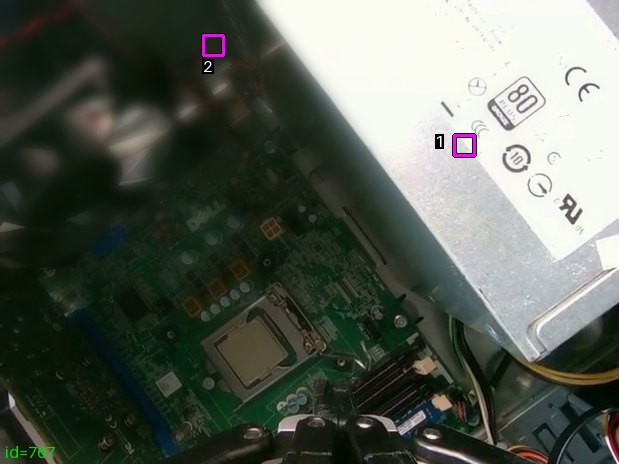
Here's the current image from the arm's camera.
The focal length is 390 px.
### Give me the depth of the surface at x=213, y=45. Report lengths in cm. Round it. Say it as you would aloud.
sixteen centimetres

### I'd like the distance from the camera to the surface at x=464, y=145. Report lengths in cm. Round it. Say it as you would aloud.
nine centimetres

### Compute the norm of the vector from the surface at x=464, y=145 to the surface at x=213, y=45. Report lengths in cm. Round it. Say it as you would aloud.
twelve centimetres

